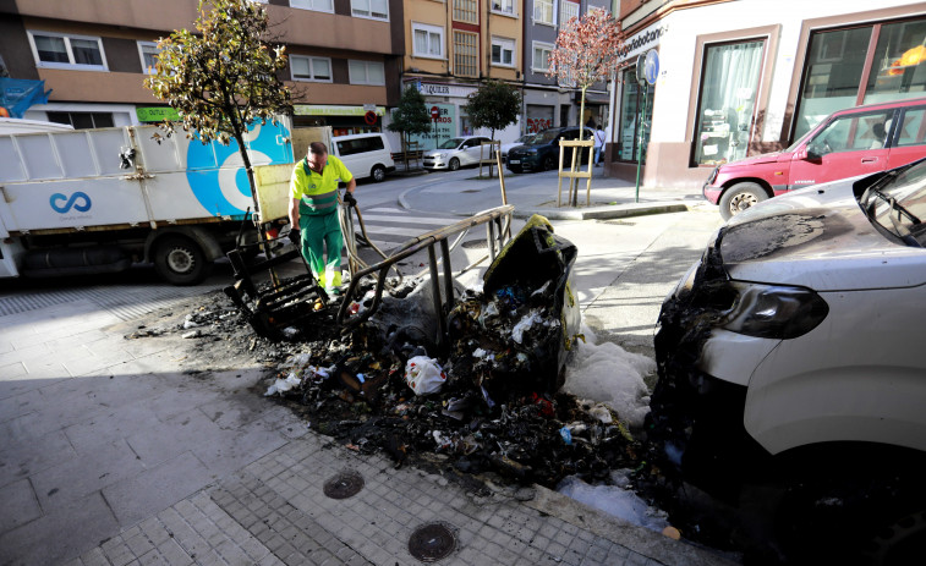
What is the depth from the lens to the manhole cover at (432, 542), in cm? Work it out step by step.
Edges: (407, 543), (457, 543)
Real span parallel to the image plane ≈ 24.8 cm
Span in pixels = 457 − 407 = 50 px
Focal length ≈ 460 px
Depth = focal length × real span / span in pixels = 460 × 24.8 / 50 = 228.2 cm
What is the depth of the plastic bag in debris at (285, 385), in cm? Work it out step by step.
Edges: (264, 394), (301, 379)
Real span parallel to the image plane ≈ 32.7 cm
Span in pixels = √((301 − 264)² + (394 − 379)²) = 40 px
Depth = focal length × real span / span in pixels = 460 × 32.7 / 40 = 376.1 cm
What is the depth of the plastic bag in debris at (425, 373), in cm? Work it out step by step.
Edges: (404, 376), (446, 376)
Real span parallel to the image plane ≈ 30.6 cm
Span in pixels = 446 − 404 = 42 px
Depth = focal length × real span / span in pixels = 460 × 30.6 / 42 = 335.1 cm
